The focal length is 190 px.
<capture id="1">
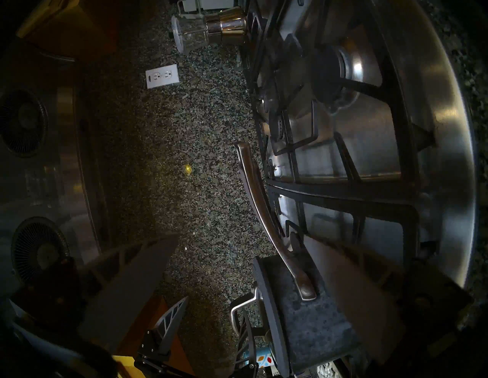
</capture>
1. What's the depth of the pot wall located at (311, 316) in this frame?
Close to 16.2 cm.
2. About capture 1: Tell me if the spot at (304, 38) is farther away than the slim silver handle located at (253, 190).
Yep
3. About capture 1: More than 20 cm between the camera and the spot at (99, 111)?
Yep
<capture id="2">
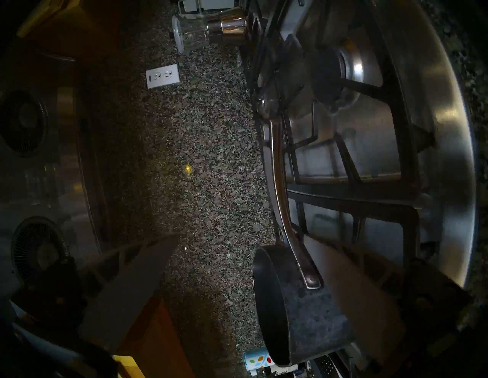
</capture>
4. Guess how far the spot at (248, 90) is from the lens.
61.1 cm.
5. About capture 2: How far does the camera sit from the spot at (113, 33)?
Depth: 51.9 cm.
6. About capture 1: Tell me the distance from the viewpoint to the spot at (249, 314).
It's about 65.7 cm away.
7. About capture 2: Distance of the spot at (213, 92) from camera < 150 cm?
Yep
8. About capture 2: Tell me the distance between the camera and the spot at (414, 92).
Its depth is about 9.8 cm.
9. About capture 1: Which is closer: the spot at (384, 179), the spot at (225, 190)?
The spot at (384, 179), by the look of it.
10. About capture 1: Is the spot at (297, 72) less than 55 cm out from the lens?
Yep
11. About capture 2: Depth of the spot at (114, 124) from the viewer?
Roughly 58.4 cm from the viewpoint.
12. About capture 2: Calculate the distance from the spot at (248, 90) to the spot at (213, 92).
Just about 12.0 cm.
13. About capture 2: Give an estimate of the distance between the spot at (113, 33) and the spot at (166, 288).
The distance is about 94.1 cm.
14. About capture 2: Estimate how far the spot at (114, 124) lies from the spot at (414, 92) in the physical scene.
About 74.8 cm.
